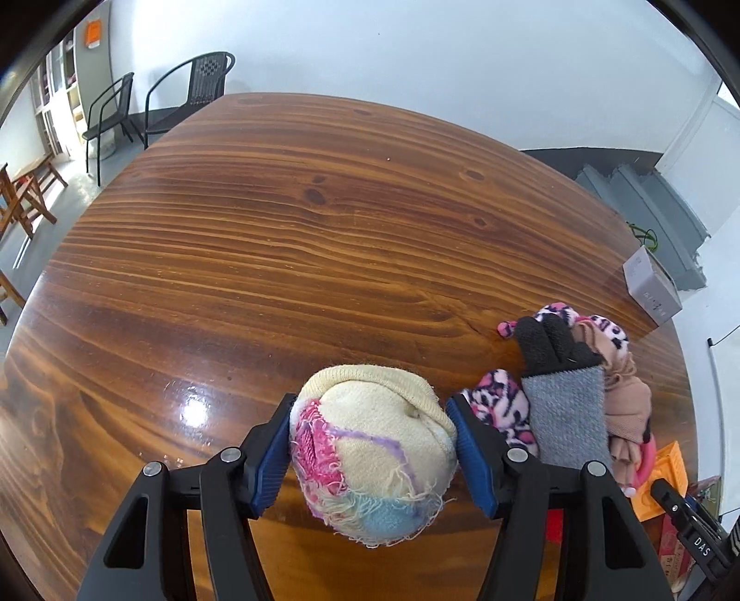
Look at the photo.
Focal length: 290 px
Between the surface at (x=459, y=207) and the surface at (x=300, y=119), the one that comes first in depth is the surface at (x=459, y=207).
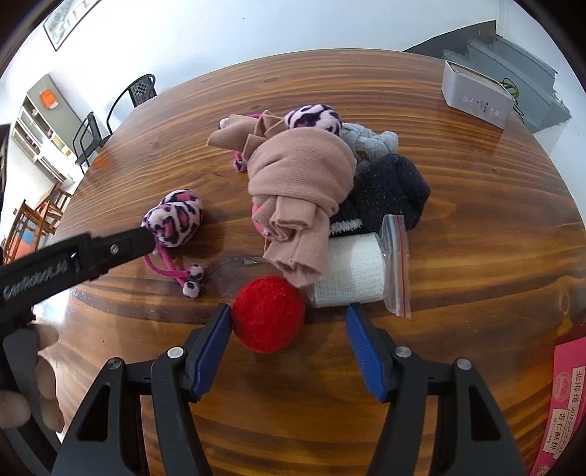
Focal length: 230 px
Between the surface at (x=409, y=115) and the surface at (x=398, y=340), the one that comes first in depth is the surface at (x=398, y=340).
